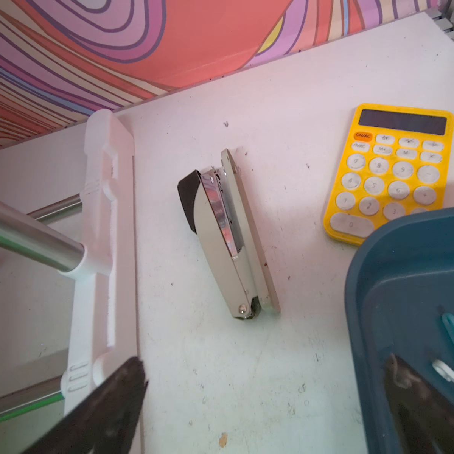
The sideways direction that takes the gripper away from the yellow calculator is left.
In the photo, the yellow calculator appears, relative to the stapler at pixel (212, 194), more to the right.
